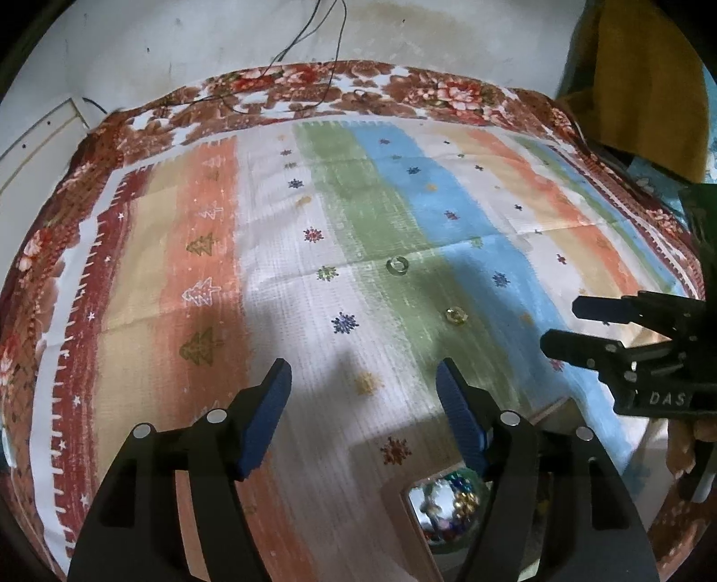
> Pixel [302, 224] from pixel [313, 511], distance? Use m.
About 0.29 metres, straight-line.
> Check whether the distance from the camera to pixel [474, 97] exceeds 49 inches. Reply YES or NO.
NO
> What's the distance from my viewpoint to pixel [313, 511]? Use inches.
Pixel [313, 511] sits about 6 inches away.
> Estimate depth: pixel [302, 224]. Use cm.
Its depth is about 31 centimetres.
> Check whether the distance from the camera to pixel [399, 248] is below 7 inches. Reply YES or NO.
NO
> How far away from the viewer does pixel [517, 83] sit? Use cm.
About 82 centimetres.
